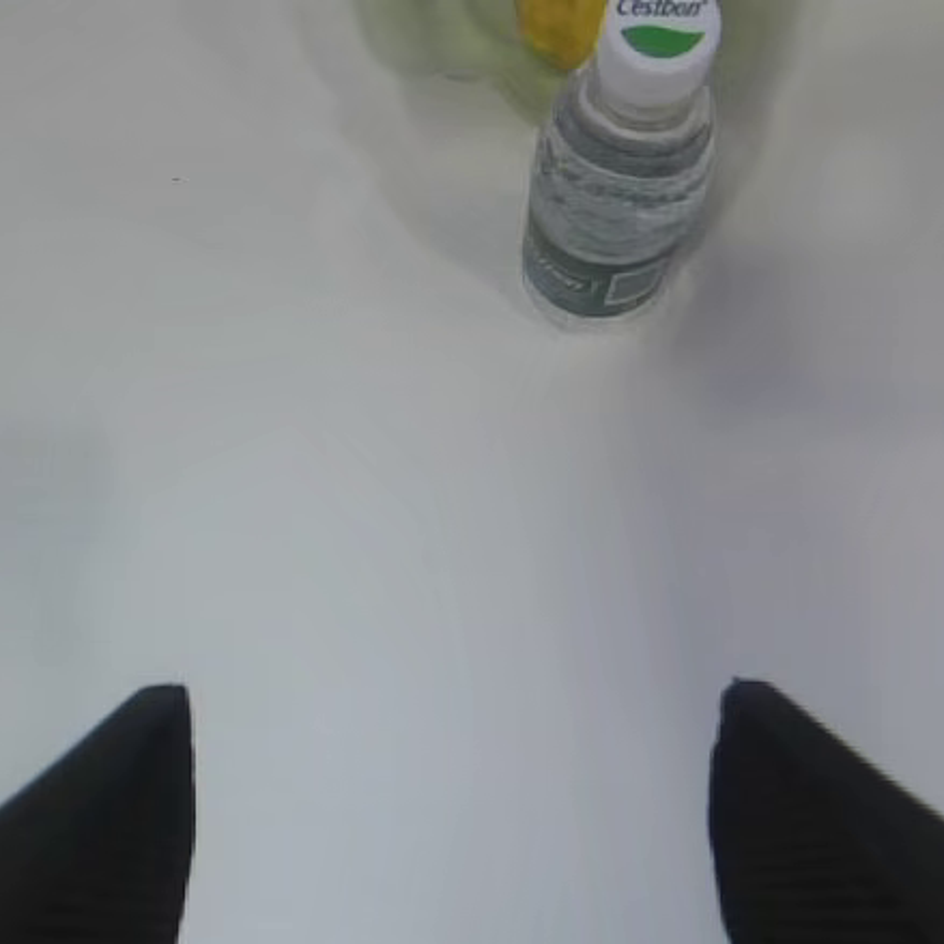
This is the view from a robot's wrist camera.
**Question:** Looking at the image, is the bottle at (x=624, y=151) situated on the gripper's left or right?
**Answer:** Right

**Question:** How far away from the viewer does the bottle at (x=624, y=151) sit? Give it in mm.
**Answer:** 323 millimetres

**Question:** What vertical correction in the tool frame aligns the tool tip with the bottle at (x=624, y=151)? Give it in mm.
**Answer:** 51 millimetres up

